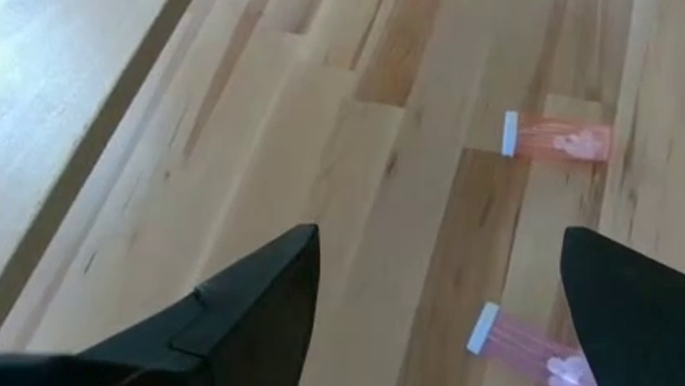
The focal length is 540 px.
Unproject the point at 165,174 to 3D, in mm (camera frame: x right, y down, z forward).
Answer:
(-119, -14, 381)

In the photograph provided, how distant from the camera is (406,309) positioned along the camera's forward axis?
30.6cm

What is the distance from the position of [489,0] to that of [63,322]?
0.355 meters

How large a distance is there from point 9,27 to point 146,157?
151 millimetres

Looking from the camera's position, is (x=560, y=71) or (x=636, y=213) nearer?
(x=636, y=213)

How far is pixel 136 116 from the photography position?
1.331 feet

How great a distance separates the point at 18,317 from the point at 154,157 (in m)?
0.128

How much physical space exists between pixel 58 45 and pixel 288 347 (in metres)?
0.206

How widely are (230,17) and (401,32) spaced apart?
0.458 feet

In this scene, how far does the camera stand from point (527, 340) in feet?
0.926

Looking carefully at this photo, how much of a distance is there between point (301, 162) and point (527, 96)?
0.155 m

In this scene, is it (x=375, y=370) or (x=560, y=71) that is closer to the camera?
(x=375, y=370)

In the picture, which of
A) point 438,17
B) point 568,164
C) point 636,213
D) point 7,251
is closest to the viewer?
point 7,251

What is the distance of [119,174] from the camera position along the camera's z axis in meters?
0.390

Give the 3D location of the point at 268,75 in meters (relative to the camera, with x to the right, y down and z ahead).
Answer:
(-0.053, -0.086, 0.394)

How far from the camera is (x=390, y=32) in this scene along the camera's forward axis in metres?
0.383

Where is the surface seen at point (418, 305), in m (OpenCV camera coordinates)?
(0.044, 0.064, 0.305)

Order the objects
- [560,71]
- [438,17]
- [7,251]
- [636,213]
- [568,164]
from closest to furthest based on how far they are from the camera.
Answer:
[7,251]
[636,213]
[568,164]
[560,71]
[438,17]

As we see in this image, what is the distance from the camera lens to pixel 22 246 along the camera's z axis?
0.202 meters

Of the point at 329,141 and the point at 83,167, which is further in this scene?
the point at 329,141

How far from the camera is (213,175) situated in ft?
1.217

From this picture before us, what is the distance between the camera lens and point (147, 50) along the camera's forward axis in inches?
9.04

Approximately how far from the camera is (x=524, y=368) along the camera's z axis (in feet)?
0.915
